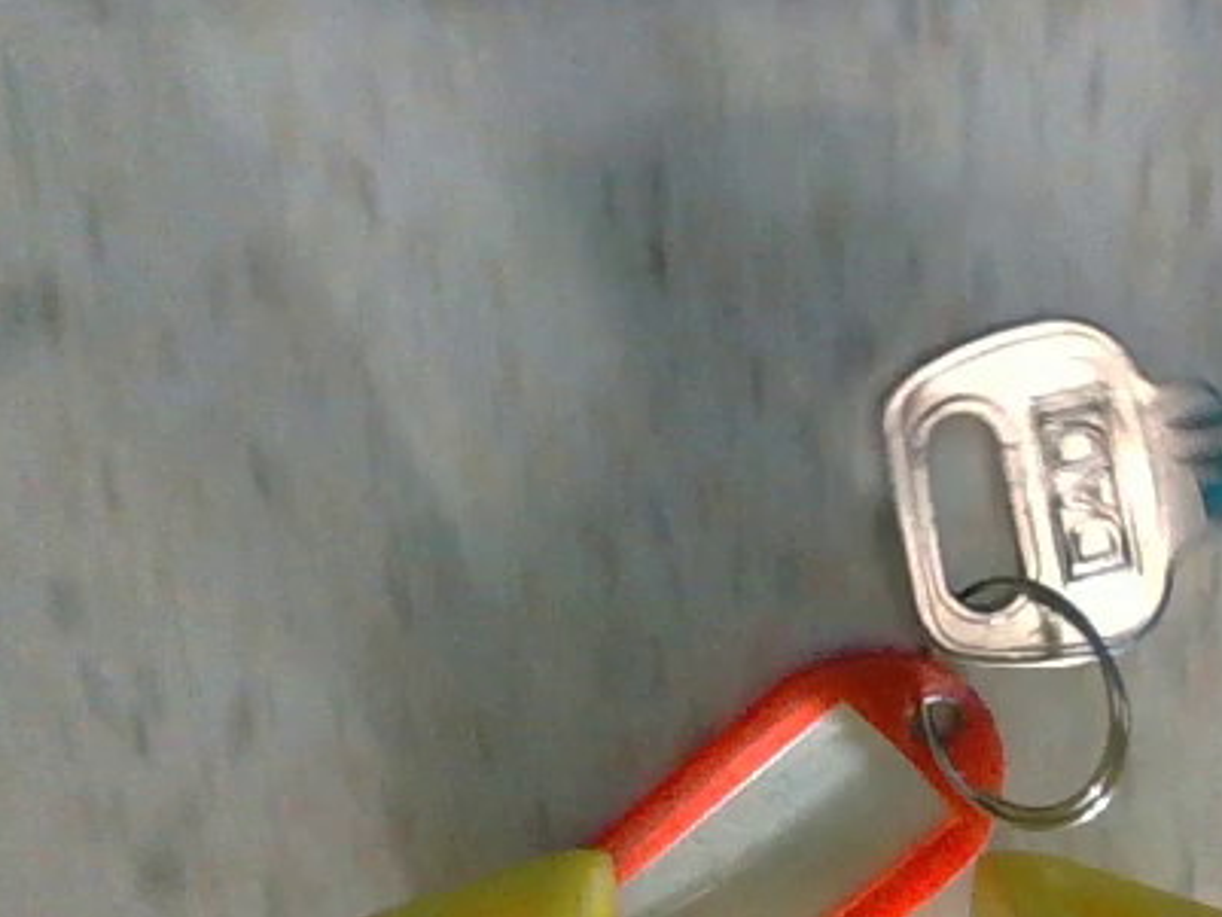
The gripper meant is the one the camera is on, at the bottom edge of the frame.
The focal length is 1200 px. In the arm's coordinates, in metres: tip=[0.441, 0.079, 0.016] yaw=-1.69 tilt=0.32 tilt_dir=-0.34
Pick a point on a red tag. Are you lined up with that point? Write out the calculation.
Red tag: pixel (802, 836)
Where the gripper would land: (789, 885)
Gap right in the image ≈ 0.001 m
Gap up in the image ≈ 0.004 m
Image right, in the arm's axes = (cos(yaw), sin(yaw)) = (cos(-1.69), sin(-1.69)) = (-0.119, -0.993)
Image up, in the arm's axes = (-sin(yaw), cos(yaw)) = (0.993, -0.119)
Move = gap right × image right + gap up × image up = 0.001 × (-0.119, -0.993) + 0.004 × (0.993, -0.119) = (0.004, -0.001) m
Target = tip + move = (0.441, 0.079) + (0.004, -0.001) = (0.445, 0.078) m
Length of the move = √(0.004² + (-0.001)²) = 0.004 m
Lined up (within 0.02 m)? 0.004 < 0.02, so yes
